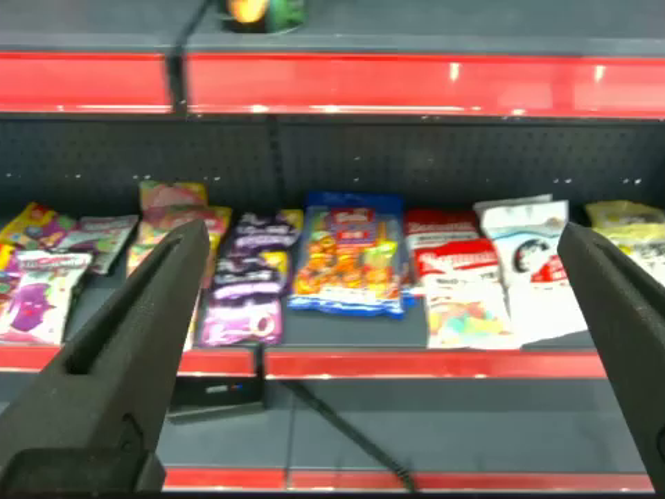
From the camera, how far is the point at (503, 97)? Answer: Maybe 31.3 centimeters.
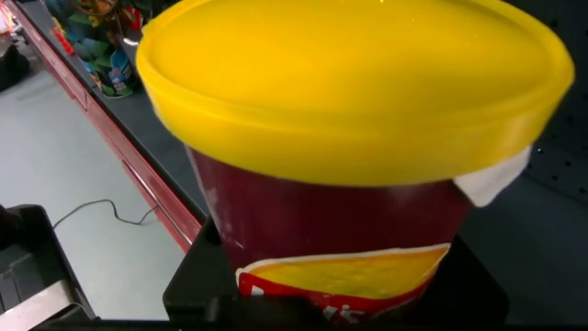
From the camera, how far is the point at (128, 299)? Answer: Maybe 118.8 centimeters.
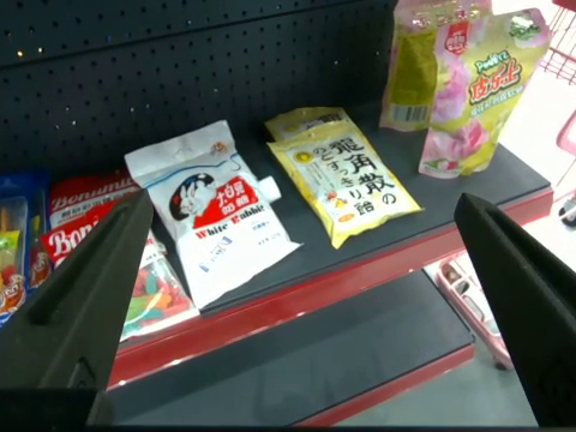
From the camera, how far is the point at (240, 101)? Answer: Maybe 58.4 centimeters.
